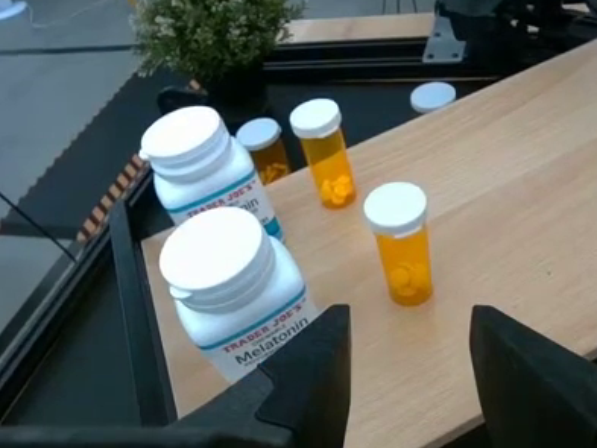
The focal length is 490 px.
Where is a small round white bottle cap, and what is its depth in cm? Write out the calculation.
Pixel: (394, 208)
Edges: (363, 209), (426, 209)
Span in the image = 426 - 363 = 63 px
Real span ≈ 2.6 cm
Depth = focal length * real span / span in the image = 490 * 2.6 / 63 = 20.2 cm
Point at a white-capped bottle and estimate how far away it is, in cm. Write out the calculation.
Pixel: (204, 179)
Edges: (163, 204), (251, 164)
Span in the image = sqrt((251 - 163)^2 + (204 - 164)^2) = 97 px
Real span ≈ 4.7 cm
Depth = focal length * real span / span in the image = 490 * 4.7 / 97 = 23.7 cm
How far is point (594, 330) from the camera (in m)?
0.218
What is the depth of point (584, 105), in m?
0.322
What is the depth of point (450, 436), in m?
0.205
